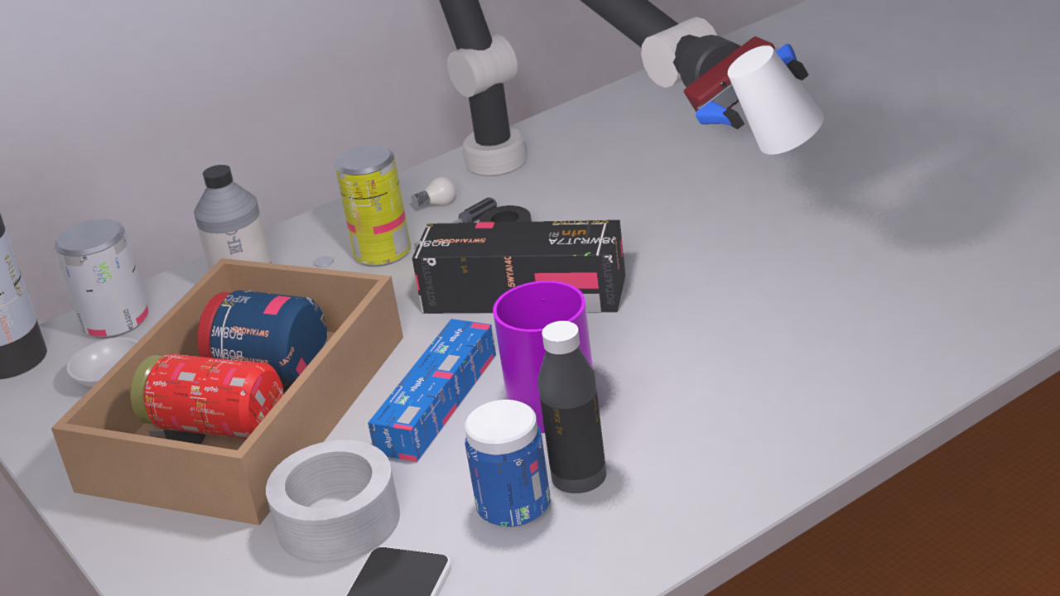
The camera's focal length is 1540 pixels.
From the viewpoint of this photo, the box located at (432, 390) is 1.44 m away.
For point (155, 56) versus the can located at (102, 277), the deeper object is point (155, 56).
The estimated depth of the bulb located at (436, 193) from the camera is 1.80 m.
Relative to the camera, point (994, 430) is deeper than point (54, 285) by 0.31 m.
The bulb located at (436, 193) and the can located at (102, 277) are 0.40 m apart.
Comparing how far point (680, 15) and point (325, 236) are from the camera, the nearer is point (325, 236).
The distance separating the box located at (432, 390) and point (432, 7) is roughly 0.94 m.
